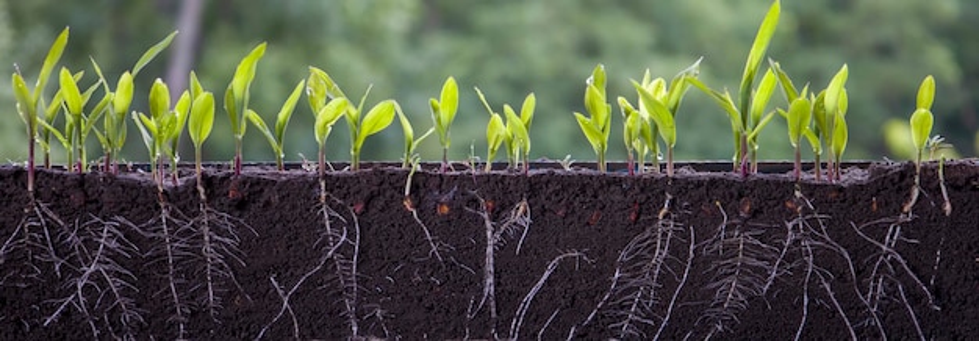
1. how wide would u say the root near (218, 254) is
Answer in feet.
0.1
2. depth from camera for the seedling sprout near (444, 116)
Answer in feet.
4.2
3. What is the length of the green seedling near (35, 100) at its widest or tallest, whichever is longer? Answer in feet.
0.4
